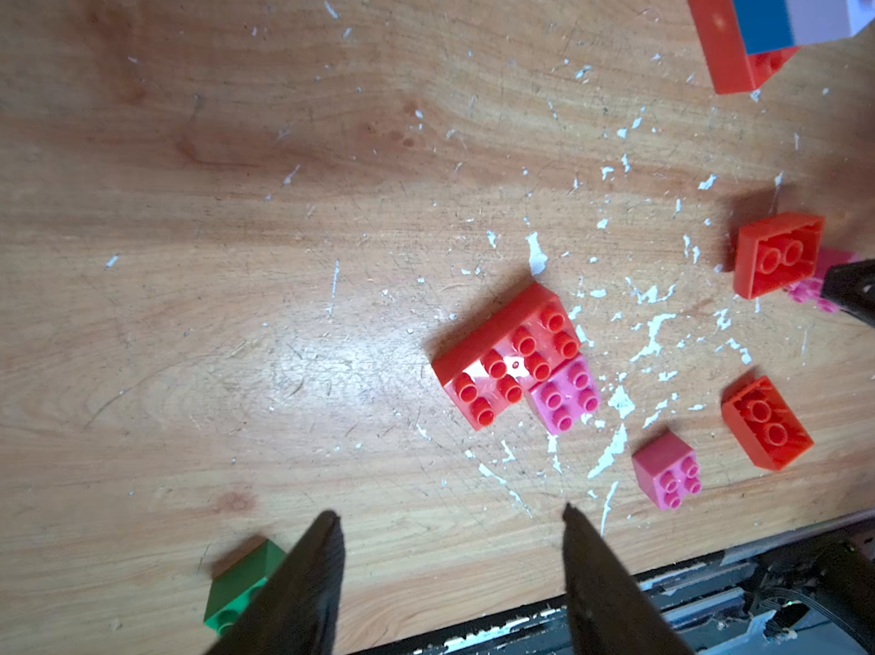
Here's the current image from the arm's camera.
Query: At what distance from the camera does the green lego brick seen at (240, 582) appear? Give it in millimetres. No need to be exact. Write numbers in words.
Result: one hundred seventy-nine millimetres
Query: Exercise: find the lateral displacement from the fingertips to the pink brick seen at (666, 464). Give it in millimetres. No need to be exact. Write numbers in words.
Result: one hundred thirty-four millimetres to the right
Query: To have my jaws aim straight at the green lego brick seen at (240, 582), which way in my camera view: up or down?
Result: down
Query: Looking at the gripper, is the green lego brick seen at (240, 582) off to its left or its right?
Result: left
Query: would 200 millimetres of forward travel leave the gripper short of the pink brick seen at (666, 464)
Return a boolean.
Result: false
